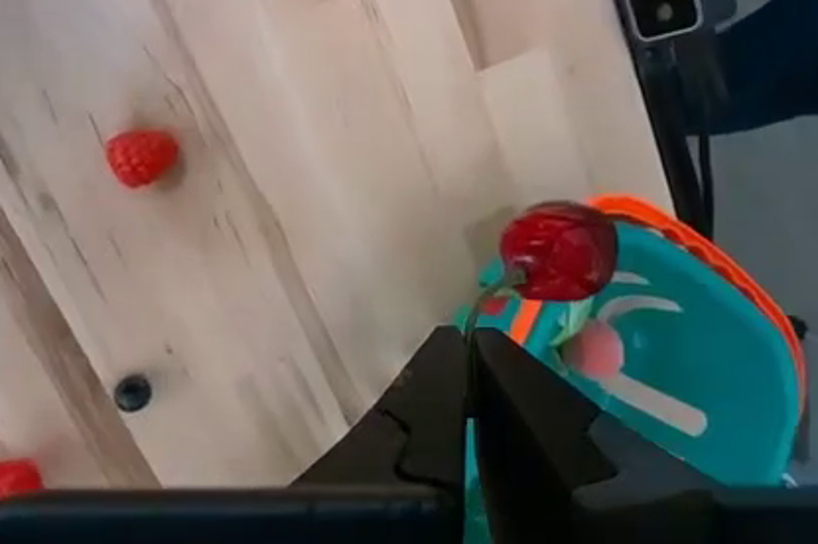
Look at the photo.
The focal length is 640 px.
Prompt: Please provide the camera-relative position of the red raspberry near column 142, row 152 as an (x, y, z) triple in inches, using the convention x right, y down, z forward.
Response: (-4.4, -1.5, 10.0)

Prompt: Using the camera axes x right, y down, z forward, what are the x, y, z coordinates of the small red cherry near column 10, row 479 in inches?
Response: (-6.5, 3.7, 10.0)

